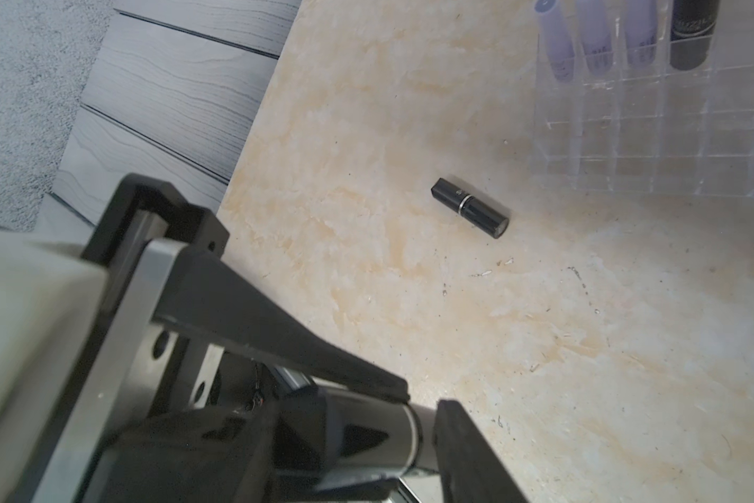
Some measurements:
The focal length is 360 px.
- If a robot wrongly reported which side of the standing black lipstick near 697,10 the loose black lipstick near 469,208 is on, what did it report, left or right?
- right
- If objects in the photo were listed from top to bottom, which of the loose black lipstick near 469,208 or the standing black lipstick near 697,10 would come earlier?
- the standing black lipstick
- If the true camera distance of the standing black lipstick near 697,10 were mistakenly recorded as the distance of the loose black lipstick near 469,208, would the recorded value for the loose black lipstick near 469,208 be too high or too low?
- too low
- To slide the standing black lipstick near 697,10 toward the centre of the photo, which side of it should I push, right or left?
- right
- Would shifting the gripper slightly rightward, as seen by the camera, bring it nearer to the loose black lipstick near 469,208?
- yes
- First claim: the standing black lipstick near 697,10 is closer to the camera than the loose black lipstick near 469,208. Second claim: the loose black lipstick near 469,208 is closer to the camera than the standing black lipstick near 697,10. Which should be accepted, the second claim or the first claim?
- the first claim
